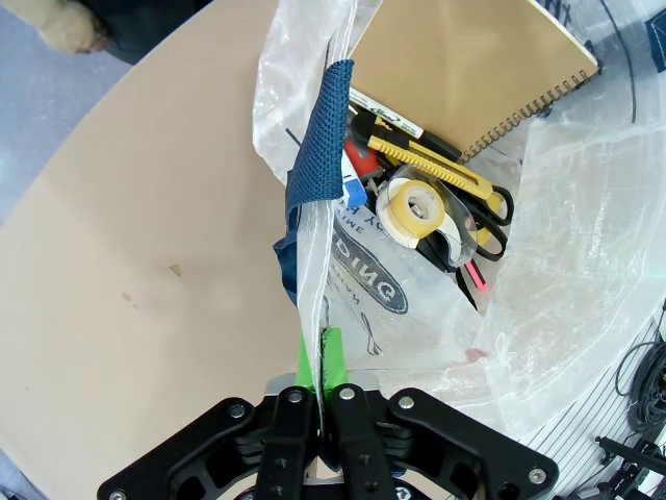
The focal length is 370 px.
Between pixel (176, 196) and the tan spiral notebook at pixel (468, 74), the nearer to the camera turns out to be the tan spiral notebook at pixel (468, 74).
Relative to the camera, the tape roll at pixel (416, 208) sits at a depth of 20 cm.
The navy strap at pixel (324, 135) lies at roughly 11 cm from the camera.
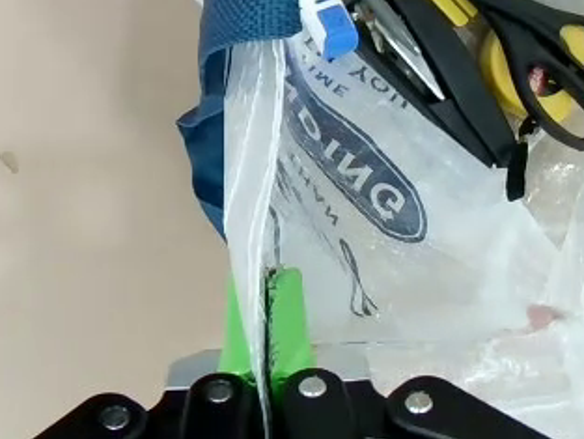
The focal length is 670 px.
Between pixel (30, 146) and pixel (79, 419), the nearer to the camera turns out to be pixel (79, 419).
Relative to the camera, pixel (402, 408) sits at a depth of 11 cm.
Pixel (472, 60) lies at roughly 21 cm from the camera.
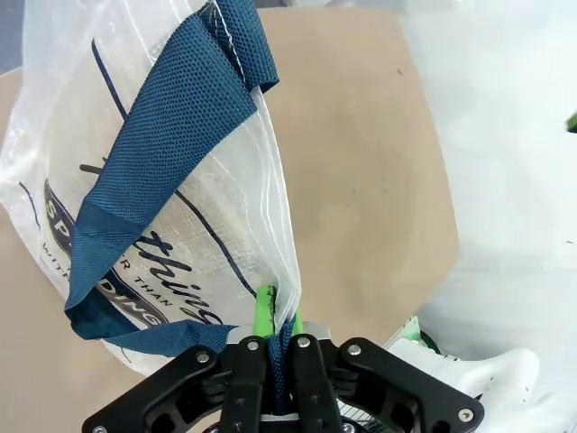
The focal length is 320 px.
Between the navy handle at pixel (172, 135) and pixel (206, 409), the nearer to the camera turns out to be pixel (206, 409).
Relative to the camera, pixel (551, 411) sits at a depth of 44 cm.
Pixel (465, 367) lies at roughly 64 cm from the camera.
